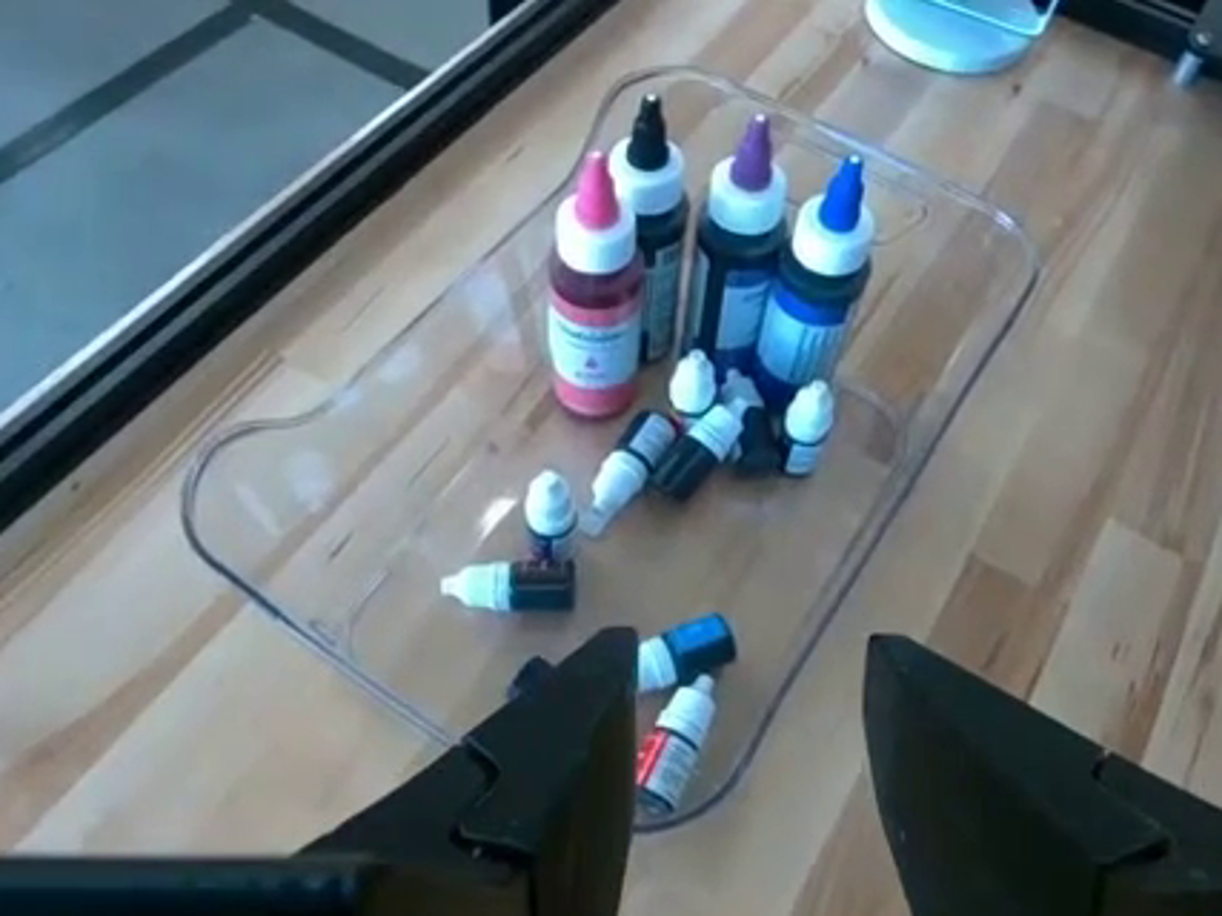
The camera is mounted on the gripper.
Moving the small blue-labelled bottle located at (822, 284) the least distance sideways to touch a side border, which border, right or left, would it touch?
Answer:
right
In standard pixel coordinates, does the larger red bottle located at (593, 322) have a larger x-coordinate than the small blue-labelled bottle located at (822, 284)?
Answer:
no
